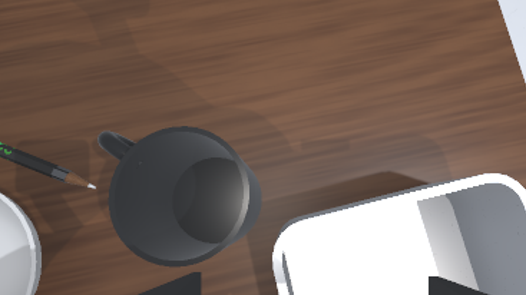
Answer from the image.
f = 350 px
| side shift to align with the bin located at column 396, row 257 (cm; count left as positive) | -6.9 |
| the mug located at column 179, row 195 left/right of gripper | left |
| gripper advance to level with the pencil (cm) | 11.0 |
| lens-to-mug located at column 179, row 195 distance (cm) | 27.4 |
